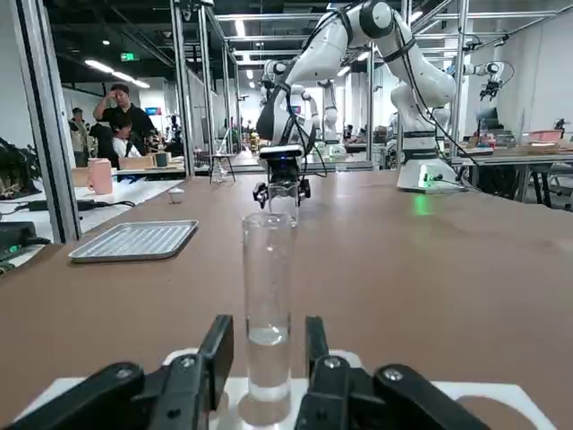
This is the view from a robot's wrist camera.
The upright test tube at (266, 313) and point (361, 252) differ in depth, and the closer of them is the upright test tube at (266, 313).
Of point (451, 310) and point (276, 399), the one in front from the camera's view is point (276, 399).
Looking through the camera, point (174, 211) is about one thousand twenty-four millimetres away.
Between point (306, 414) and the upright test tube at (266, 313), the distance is sixty-one millimetres.
